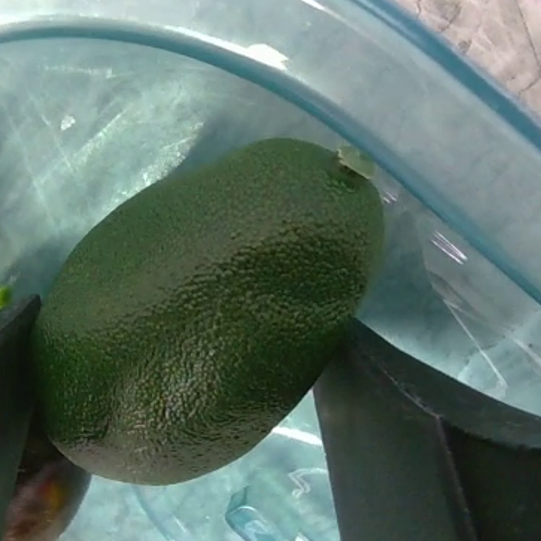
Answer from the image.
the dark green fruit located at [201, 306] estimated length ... 9 cm
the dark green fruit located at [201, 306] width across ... 6 cm
